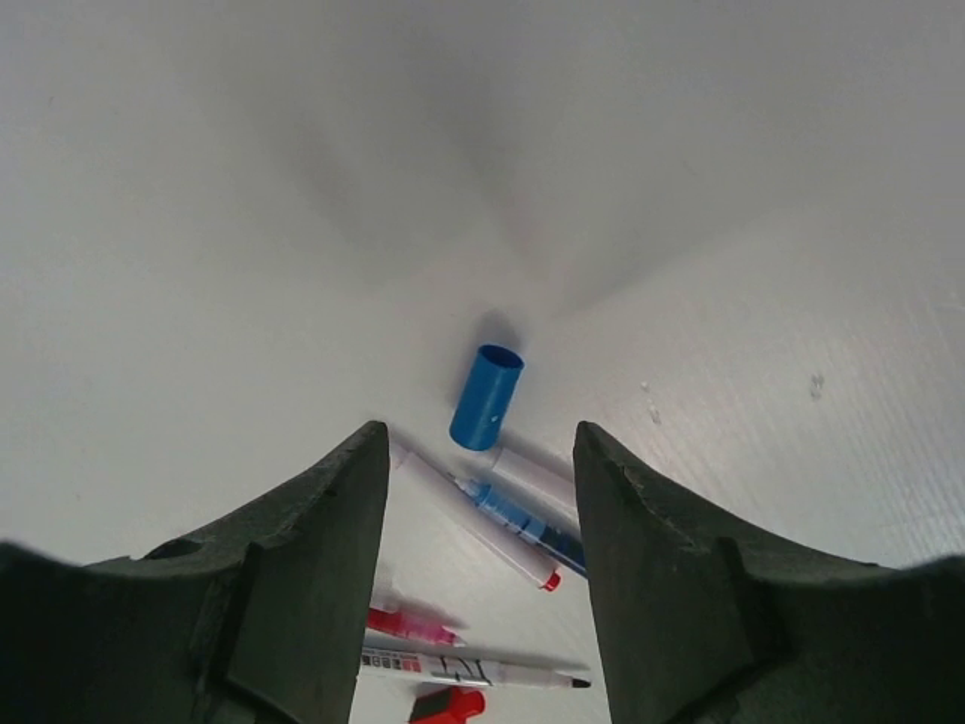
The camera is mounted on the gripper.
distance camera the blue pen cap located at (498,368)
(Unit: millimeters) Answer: About 174 millimetres
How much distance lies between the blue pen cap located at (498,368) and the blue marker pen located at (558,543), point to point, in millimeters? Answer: About 71 millimetres
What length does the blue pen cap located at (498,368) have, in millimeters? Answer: About 34 millimetres
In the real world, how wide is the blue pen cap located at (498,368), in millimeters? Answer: About 14 millimetres
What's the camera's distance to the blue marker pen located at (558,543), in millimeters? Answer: About 203 millimetres
